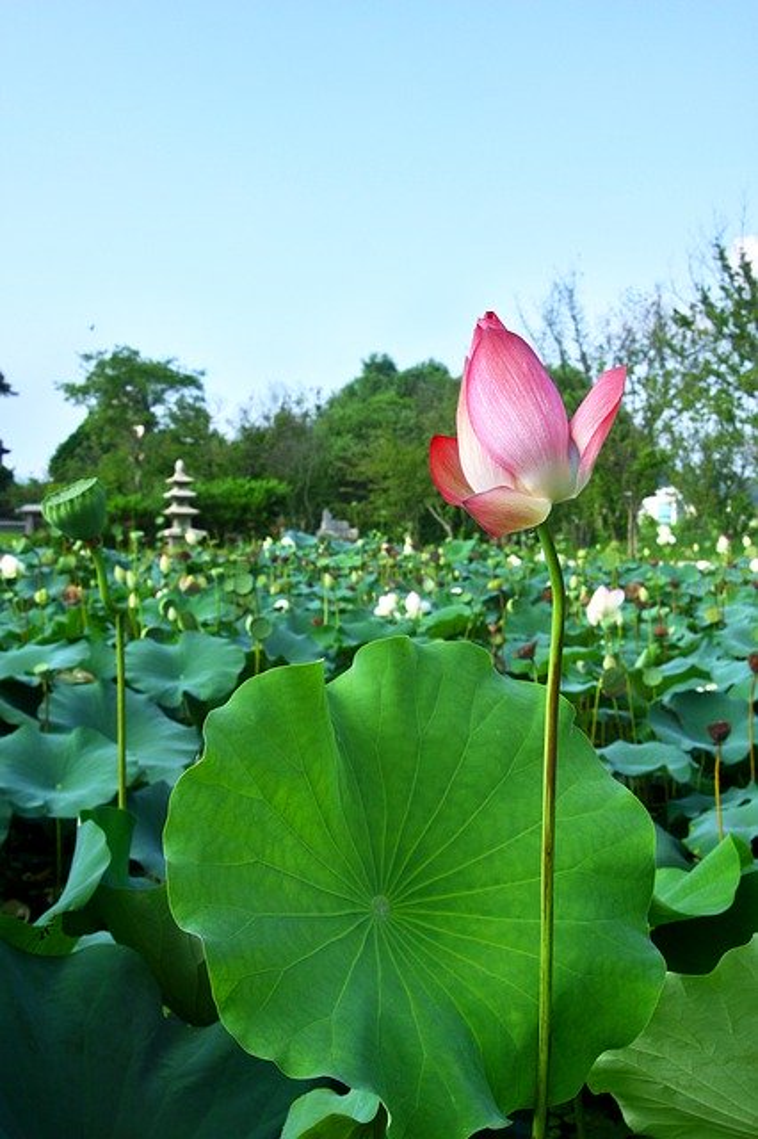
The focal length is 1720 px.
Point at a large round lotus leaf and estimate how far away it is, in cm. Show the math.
Location: (141, 727)
Edge pixels: (54, 691), (193, 759)
Size in the image = sqrt((193 - 54)**2 + (759 - 691)**2) = 155 px
True size ~ 38.0 cm
Depth = focal length * true size / size in the image = 1720 * 38.0 / 155 = 421.7 cm
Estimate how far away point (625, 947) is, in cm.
353.2
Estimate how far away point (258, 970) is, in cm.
350.9
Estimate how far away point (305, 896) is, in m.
3.534
